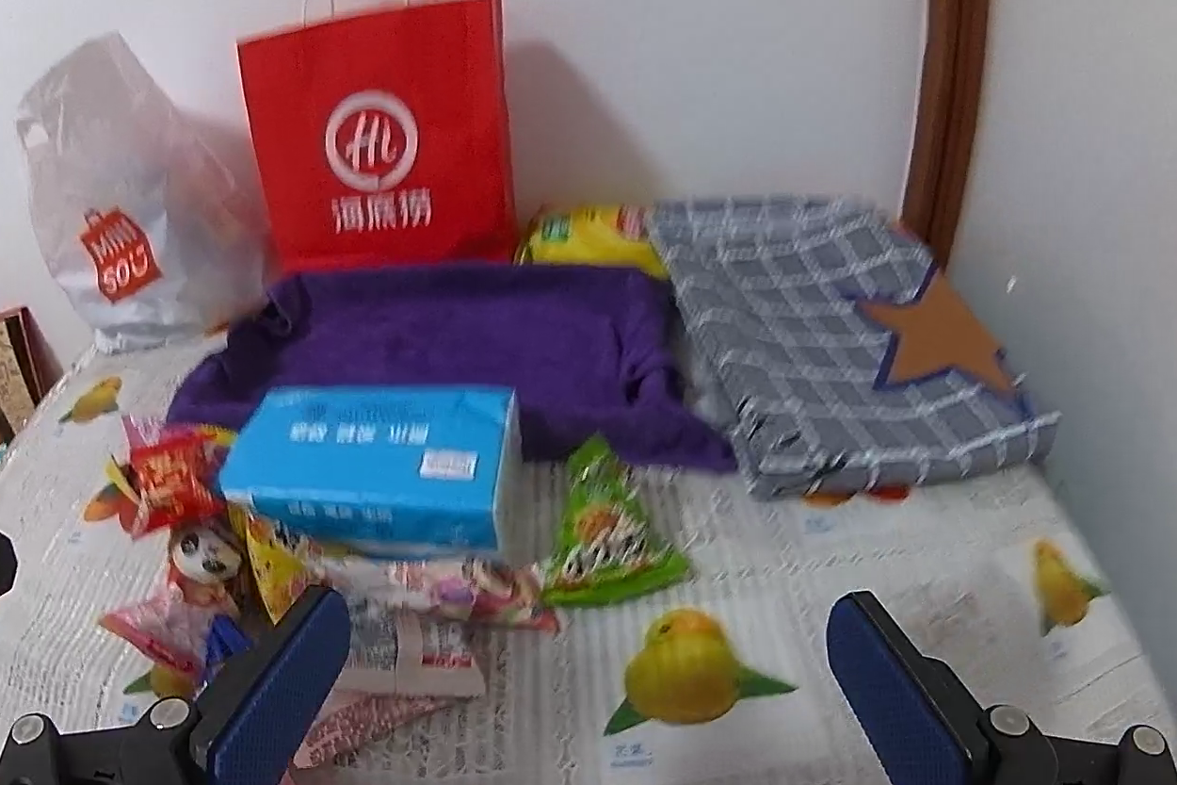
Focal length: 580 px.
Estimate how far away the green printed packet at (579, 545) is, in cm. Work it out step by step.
Actual span ≈ 5.9 cm
Endpoints: (542, 570), (641, 506)
Span in pixels = sqrt((641 - 542)^2 + (570 - 506)^2) = 118 px
Depth = focal length * actual span / span in pixels = 580 * 5.9 / 118 = 29.0 cm
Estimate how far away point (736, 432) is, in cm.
35.6
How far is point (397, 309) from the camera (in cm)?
49.2
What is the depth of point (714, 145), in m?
0.557
